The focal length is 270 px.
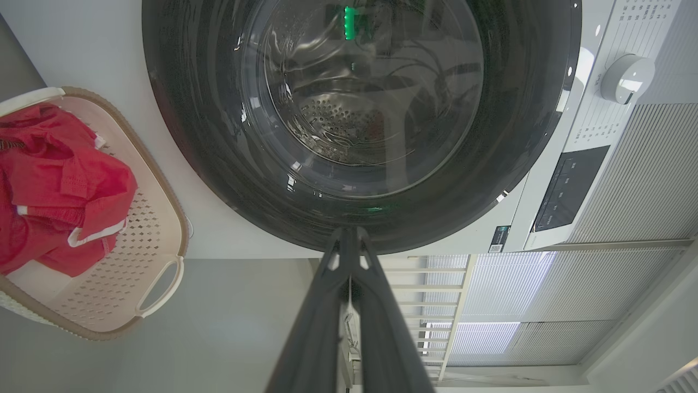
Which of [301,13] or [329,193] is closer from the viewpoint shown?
[301,13]

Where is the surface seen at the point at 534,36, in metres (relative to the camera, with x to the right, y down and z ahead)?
(0.197, -0.182, 0.272)

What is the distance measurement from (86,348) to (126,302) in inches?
5.65

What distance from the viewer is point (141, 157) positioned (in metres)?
0.394

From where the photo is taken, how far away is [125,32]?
34.0 cm

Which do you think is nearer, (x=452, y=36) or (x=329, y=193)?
(x=452, y=36)

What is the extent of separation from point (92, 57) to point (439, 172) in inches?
21.21

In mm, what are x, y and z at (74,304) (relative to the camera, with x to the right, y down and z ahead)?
(-415, 149, 372)

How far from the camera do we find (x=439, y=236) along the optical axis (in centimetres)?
40.7

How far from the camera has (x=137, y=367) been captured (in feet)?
1.763

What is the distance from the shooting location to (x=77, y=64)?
368 millimetres

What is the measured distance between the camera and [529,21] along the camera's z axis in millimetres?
267

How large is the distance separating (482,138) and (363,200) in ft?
0.655

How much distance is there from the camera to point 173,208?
45.2cm

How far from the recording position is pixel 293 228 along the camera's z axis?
0.442 meters

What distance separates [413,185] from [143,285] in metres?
0.481

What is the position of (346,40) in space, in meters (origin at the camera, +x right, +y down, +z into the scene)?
(-0.004, -0.214, 0.335)

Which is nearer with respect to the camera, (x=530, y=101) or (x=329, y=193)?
(x=530, y=101)

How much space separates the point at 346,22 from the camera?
322mm

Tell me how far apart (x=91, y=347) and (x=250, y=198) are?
40.1cm

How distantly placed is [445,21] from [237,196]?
0.361 metres
